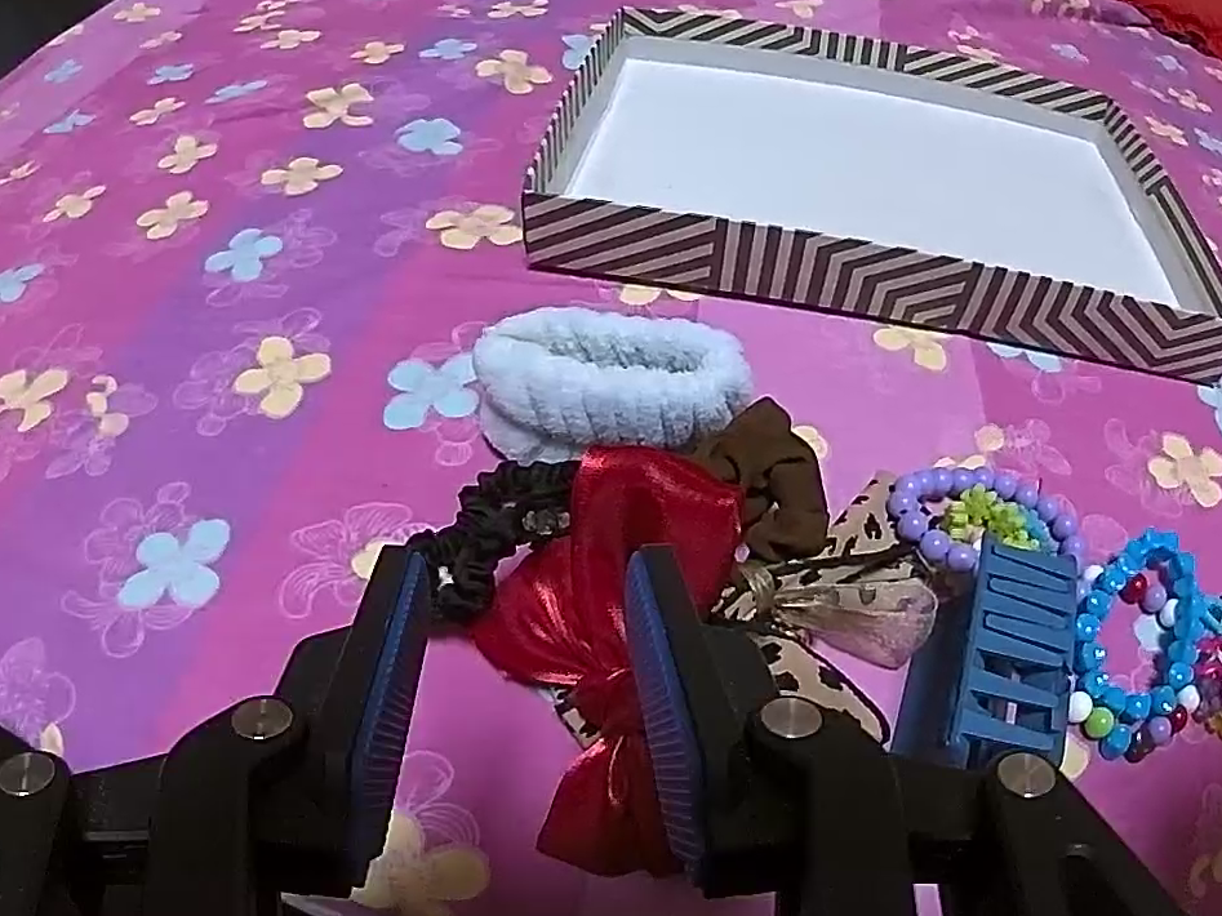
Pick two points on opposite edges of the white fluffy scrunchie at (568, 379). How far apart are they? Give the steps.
True size: about 8.1 cm
Opposite edges: (480, 392), (746, 363)
Size in pixels = sqrt((746 - 480)^2 + (392 - 363)^2) = 268 px
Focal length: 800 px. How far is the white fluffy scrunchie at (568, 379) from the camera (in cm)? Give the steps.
Depth = focal length * true size / size in pixels = 800 * 8.1 / 268 = 24.2 cm
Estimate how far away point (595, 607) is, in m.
0.187
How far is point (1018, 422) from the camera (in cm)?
26.1
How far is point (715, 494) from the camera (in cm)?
17.3
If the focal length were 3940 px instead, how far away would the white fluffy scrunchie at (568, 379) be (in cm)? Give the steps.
Depth = focal length * true size / size in pixels = 3940 * 8.1 / 268 = 119.1 cm
